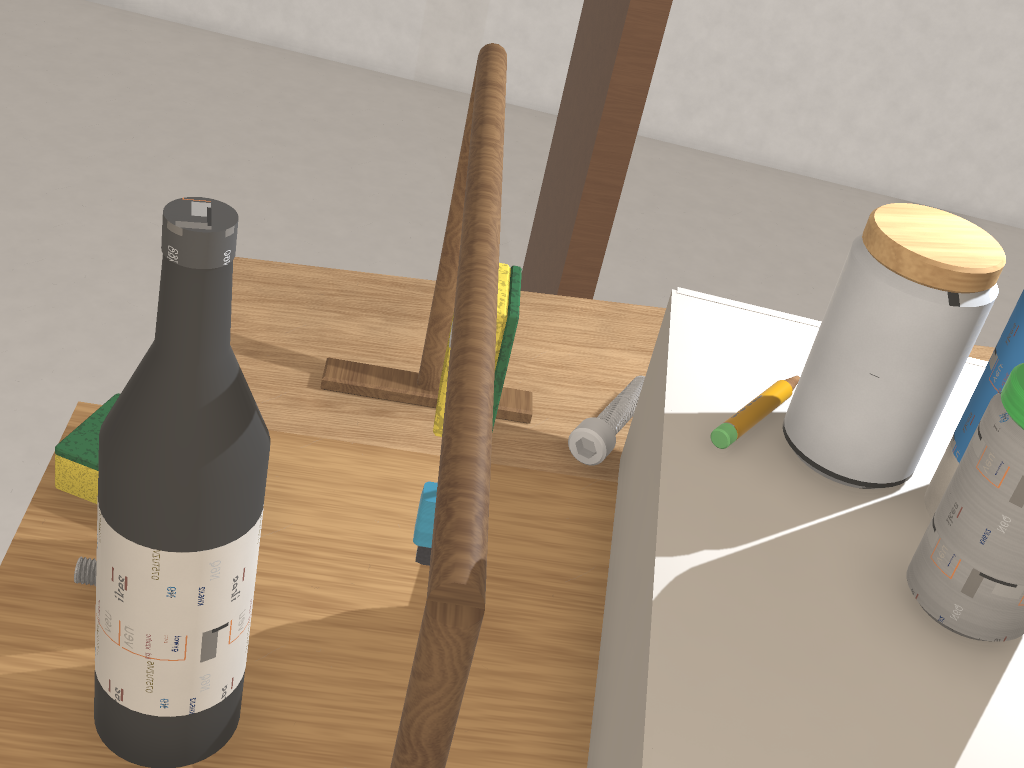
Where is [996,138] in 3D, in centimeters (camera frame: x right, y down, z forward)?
(138.1, -70.0, 363.8)

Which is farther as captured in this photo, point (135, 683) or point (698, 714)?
point (135, 683)

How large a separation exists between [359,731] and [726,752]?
23.7 cm

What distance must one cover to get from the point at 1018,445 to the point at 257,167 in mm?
2751

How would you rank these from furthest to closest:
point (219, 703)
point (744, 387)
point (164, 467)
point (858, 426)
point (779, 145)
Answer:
point (779, 145), point (744, 387), point (858, 426), point (219, 703), point (164, 467)

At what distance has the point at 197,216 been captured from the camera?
517mm

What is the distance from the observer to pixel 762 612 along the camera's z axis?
620 millimetres

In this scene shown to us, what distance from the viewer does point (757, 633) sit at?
60.7cm

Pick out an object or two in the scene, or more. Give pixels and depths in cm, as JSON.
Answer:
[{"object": "bolt", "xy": [606, 427], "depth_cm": 93.5}, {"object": "marker", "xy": [753, 412], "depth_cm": 74.5}]

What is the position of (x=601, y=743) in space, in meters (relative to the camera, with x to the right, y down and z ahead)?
(0.047, 0.189, 0.672)

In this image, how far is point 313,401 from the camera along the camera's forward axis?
3.089 ft

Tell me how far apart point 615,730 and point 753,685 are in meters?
0.086

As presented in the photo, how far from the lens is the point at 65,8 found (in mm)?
3728

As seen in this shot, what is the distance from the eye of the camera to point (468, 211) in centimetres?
62.5

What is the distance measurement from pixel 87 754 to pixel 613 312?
0.628m

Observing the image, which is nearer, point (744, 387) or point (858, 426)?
point (858, 426)

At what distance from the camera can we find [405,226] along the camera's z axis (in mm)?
3029

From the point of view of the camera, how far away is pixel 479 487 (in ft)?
1.462
